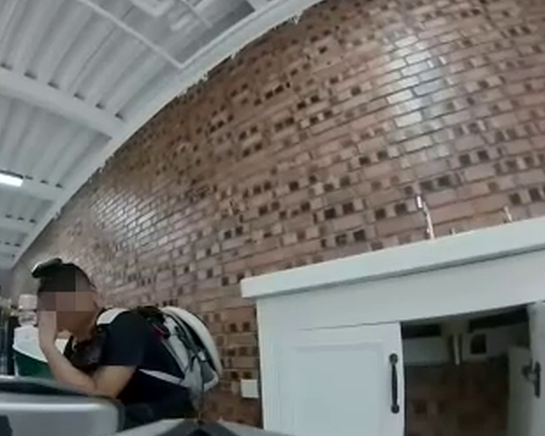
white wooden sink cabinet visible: yes
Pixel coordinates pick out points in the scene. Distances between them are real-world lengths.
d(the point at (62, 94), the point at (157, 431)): 2.97 meters
